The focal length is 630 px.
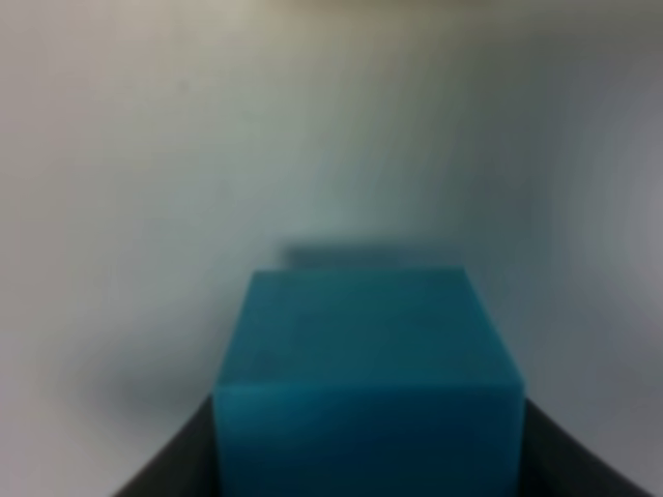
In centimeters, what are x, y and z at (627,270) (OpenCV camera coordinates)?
(7.6, 0.6, 16.6)

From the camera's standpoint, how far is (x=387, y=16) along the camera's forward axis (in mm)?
142

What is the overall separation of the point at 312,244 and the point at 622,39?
0.09 m

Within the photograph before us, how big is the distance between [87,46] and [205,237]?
50 mm

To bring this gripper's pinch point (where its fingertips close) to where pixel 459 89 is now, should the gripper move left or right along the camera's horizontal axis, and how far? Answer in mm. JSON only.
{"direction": "right", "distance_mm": 27}

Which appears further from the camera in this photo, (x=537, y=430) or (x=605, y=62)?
(x=605, y=62)

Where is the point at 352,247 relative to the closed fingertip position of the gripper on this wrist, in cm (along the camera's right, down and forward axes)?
(0.2, -3.0, 4.1)

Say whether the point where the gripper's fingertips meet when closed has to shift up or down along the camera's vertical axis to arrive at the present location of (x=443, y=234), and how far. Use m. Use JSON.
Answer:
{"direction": "up", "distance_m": 0.034}

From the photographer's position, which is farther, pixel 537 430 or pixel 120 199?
pixel 120 199

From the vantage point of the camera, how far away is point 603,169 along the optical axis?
15.3 cm

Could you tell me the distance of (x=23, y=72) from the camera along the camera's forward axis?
141mm

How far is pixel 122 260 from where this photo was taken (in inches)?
6.21

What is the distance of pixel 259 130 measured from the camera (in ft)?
0.49

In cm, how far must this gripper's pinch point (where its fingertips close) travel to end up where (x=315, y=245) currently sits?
5.1

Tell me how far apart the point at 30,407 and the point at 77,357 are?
0.02 meters

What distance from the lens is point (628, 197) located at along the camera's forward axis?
0.514ft

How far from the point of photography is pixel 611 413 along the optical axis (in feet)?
0.32

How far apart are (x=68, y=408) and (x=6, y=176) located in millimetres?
66

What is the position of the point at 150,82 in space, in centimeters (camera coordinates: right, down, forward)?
(-4.1, -3.8, 14.3)

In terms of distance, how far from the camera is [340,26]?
14.2 centimetres

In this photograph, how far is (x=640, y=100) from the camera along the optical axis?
148 millimetres

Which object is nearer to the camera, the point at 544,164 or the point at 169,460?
the point at 169,460

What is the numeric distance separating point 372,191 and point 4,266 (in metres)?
0.09

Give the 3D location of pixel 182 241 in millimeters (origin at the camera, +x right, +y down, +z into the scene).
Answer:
(-37, -2, 156)

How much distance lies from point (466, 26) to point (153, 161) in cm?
7.8
